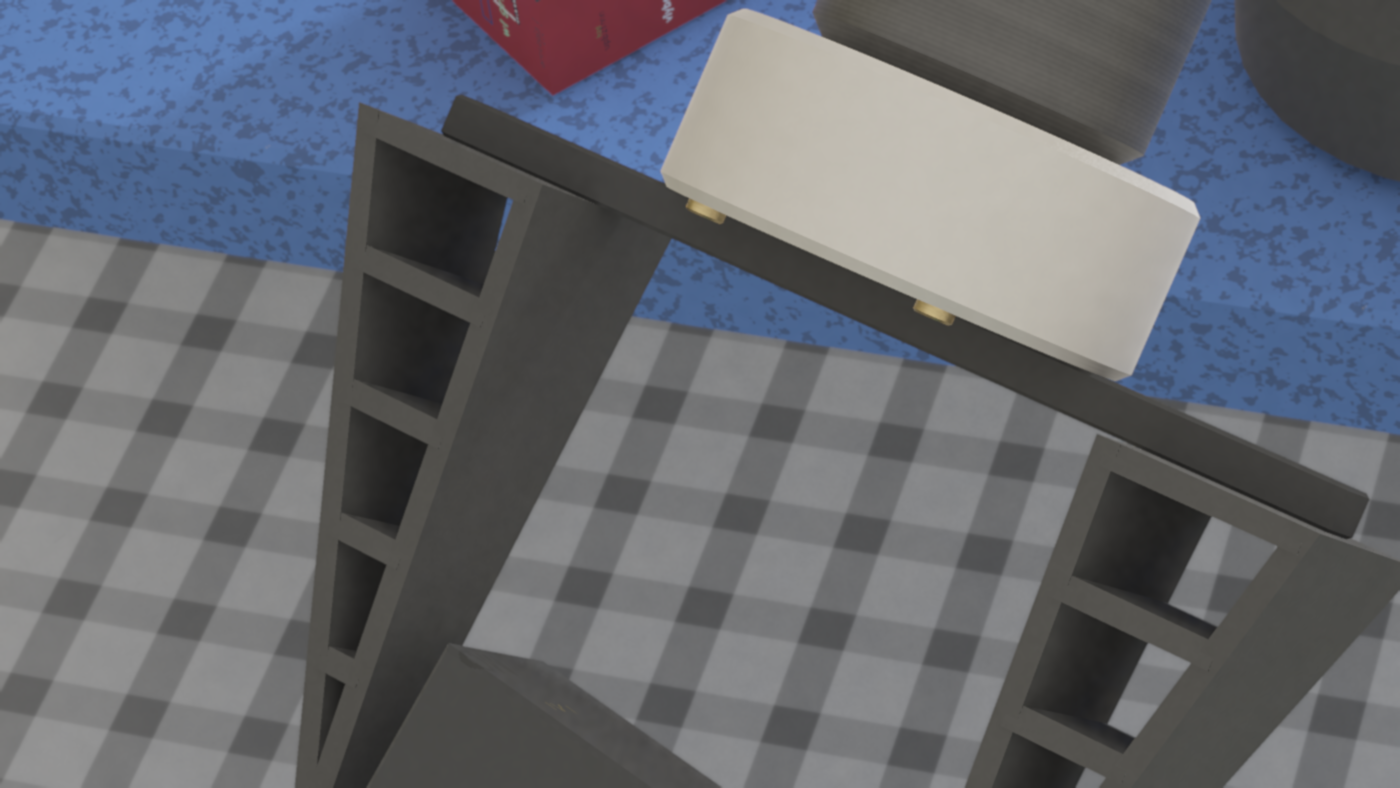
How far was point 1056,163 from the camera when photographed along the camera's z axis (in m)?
0.53

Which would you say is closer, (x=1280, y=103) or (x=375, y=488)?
(x=375, y=488)

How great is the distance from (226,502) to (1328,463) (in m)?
0.45

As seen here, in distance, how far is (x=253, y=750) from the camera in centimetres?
176.6

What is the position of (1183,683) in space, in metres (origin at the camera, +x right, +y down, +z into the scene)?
(0.056, 0.033, 0.517)

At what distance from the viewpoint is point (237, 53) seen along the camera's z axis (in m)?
0.82

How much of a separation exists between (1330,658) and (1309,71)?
0.24 metres

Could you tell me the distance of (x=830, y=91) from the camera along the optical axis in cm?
53.0

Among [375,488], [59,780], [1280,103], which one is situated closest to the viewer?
[375,488]

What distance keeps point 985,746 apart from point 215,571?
132.4 cm

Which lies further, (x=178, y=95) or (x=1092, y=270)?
(x=178, y=95)

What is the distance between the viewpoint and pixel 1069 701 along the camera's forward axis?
0.54 meters

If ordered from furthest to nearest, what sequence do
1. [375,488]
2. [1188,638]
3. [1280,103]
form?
[1280,103] → [375,488] → [1188,638]

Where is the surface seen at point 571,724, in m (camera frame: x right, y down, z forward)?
(-0.016, 0.041, 0.559)

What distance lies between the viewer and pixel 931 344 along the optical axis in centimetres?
55.0

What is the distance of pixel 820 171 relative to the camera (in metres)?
0.53

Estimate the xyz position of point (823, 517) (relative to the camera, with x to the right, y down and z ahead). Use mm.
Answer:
(50, 50, 1820)

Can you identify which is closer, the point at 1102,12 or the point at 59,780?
the point at 1102,12

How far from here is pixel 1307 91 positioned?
30.19 inches

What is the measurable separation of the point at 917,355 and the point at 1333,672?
975 millimetres

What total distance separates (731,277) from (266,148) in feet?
0.29

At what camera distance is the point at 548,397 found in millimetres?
584

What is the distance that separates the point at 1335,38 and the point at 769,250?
0.22m
